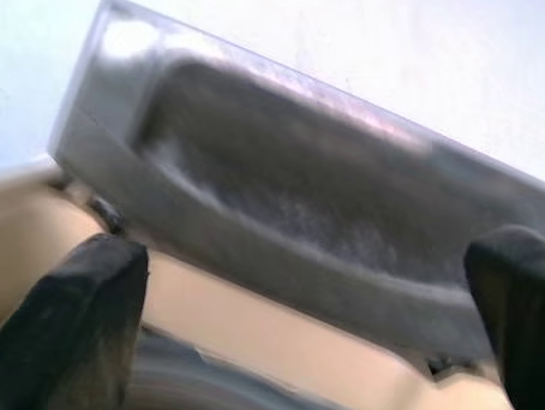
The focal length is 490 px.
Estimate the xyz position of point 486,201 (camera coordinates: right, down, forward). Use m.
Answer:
(0.164, -0.003, 0.371)

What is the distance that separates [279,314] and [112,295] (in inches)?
12.85

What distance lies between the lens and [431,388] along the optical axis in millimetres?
383

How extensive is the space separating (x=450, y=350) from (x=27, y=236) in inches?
13.13

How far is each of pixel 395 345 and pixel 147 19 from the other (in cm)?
31.3

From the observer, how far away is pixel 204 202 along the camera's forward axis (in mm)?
384

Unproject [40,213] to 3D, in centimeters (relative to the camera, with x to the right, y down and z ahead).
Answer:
(-17.4, 0.6, 36.9)

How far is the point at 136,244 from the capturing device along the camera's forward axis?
9.4 centimetres

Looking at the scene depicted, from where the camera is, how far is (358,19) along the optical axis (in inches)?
19.44

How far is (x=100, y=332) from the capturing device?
7.0cm

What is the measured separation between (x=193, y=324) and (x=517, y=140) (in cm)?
37.5

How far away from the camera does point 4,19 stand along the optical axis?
0.523 m

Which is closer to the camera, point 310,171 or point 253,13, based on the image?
point 310,171

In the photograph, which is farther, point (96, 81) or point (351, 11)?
point (351, 11)

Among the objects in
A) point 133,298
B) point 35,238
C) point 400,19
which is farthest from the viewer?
point 400,19

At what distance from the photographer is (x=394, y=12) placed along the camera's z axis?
0.490 meters

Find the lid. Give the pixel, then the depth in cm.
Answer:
[337, 209], 38.4 cm

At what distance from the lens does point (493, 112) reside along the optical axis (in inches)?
19.84
